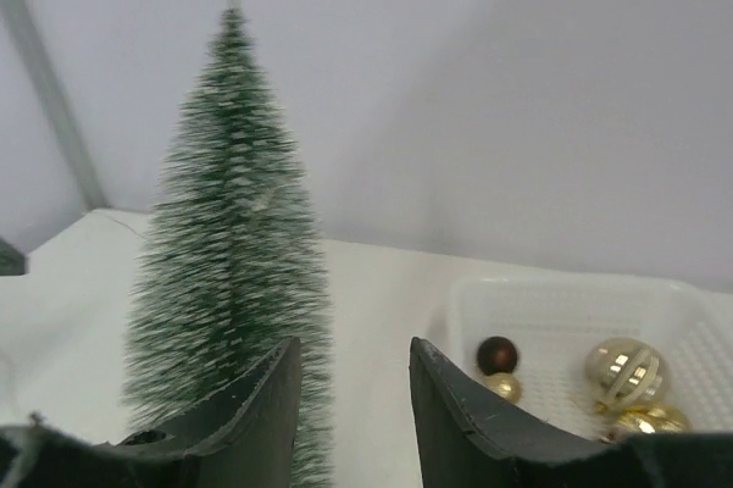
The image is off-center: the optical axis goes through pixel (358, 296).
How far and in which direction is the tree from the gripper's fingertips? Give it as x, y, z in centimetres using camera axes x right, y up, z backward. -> (-5.8, 2.3, -7.7)
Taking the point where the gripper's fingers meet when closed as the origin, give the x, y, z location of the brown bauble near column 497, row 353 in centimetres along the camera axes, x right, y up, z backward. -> (14.8, -4.4, -35.5)
